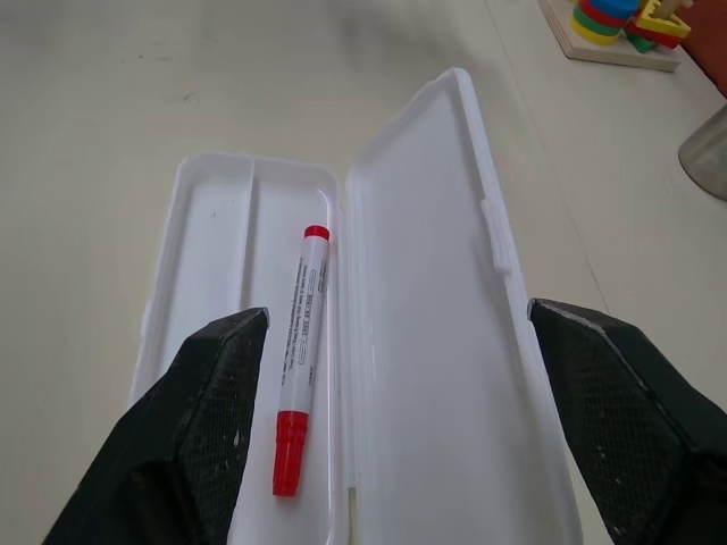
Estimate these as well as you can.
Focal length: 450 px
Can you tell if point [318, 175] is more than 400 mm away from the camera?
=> No
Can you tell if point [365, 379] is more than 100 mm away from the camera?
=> Yes
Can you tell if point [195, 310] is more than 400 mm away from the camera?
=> No
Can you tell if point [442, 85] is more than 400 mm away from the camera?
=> No
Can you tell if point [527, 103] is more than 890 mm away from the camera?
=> No
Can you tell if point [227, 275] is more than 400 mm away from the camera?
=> No
